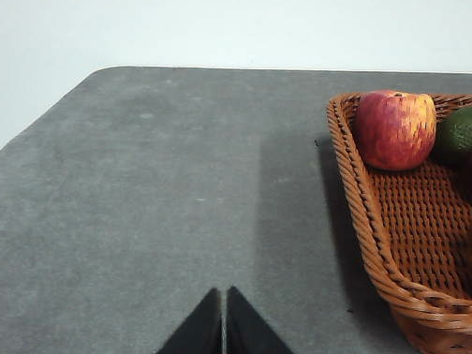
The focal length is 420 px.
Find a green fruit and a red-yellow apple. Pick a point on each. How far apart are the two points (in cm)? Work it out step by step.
Green fruit: at (470, 125), depth ≈ 36.9 cm
Red-yellow apple: at (395, 122), depth ≈ 35.5 cm
Offset in the image plane ≈ 7.0 cm
Depth offset = 36.9 - 35.5 = 1.4 cm
Distance = sqrt(offset in the image plane^2 + depth offset^2) = sqrt(7.0^2 + 1.4^2) = 7.1 cm
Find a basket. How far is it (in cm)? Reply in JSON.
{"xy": [411, 215], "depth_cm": 33.4}
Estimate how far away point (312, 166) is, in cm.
42.6
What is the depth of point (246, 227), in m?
0.342
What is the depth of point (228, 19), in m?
0.668
